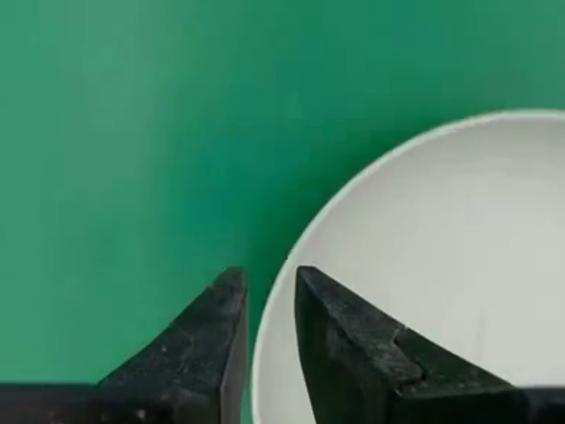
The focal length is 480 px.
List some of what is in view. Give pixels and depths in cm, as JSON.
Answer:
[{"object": "pale green plate", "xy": [493, 266], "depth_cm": 20.9}]

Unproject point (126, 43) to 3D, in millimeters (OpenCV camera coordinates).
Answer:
(-64, -69, 188)

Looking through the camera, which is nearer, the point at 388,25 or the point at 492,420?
the point at 492,420

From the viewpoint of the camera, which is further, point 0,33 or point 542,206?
point 542,206

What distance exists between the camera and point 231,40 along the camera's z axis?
0.641 ft

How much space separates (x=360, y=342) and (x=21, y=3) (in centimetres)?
18.8

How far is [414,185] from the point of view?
19.7 cm

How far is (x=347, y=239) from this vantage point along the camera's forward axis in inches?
7.64

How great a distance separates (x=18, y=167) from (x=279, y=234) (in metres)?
0.113

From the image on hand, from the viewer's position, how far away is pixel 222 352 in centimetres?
6.6

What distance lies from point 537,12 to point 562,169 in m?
0.072

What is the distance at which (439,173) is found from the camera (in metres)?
0.197

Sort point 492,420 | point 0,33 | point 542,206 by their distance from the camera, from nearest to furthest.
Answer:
point 492,420 → point 0,33 → point 542,206

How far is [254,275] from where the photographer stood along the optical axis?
20.8cm

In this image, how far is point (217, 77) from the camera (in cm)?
19.6

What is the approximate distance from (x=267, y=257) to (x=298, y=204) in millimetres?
27

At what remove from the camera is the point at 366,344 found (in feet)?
0.231

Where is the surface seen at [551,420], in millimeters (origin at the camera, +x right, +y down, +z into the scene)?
(19, 15, 37)
